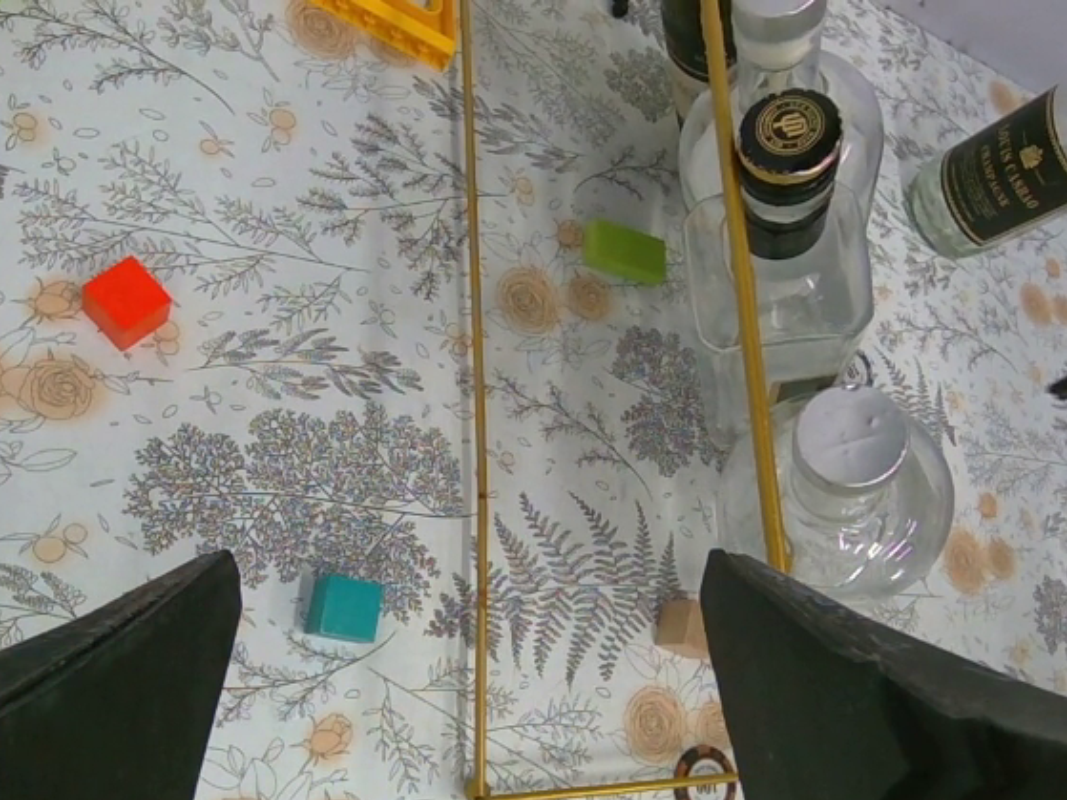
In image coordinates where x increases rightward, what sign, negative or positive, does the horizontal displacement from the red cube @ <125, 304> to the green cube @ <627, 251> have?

positive

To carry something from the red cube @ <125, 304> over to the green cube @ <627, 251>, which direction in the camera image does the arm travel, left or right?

right

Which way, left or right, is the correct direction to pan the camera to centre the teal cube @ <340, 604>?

left

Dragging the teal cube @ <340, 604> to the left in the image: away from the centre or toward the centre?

away from the centre

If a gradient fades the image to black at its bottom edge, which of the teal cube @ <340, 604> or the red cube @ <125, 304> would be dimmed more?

the teal cube

